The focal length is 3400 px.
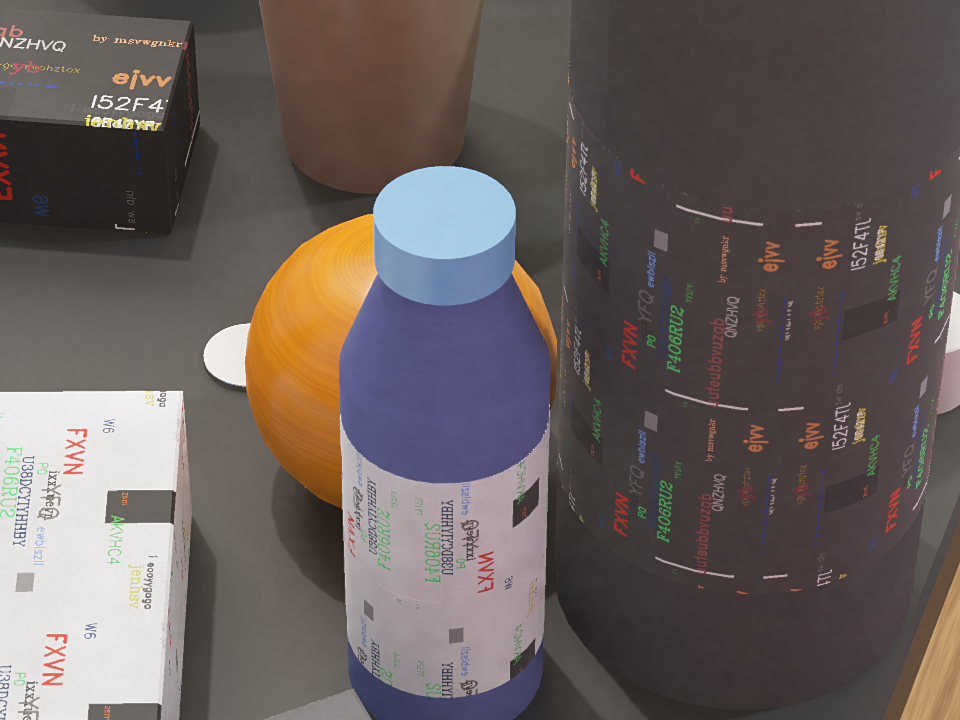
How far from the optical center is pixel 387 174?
3.068 ft

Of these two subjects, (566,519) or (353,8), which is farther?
(353,8)

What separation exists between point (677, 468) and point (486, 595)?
0.05 meters

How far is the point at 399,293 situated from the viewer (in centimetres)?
71.6

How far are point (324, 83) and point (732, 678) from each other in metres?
0.21

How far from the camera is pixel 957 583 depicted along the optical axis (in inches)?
77.21

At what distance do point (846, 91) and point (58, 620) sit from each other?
0.22 m

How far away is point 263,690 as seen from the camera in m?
0.81

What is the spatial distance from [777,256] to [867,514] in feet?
0.29

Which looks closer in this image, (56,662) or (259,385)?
(56,662)

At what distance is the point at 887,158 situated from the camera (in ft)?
2.28

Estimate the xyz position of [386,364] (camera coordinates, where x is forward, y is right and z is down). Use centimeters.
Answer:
(72.7, -2.0, 0.1)

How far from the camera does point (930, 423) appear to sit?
0.78 m

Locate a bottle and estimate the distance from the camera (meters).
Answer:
(444,459), 0.734 meters

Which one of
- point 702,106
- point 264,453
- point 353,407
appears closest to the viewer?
point 702,106

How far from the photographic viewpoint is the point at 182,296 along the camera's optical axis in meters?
0.91

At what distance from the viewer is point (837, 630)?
31.22 inches

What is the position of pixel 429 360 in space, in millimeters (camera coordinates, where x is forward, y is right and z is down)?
(722, -11, 0)
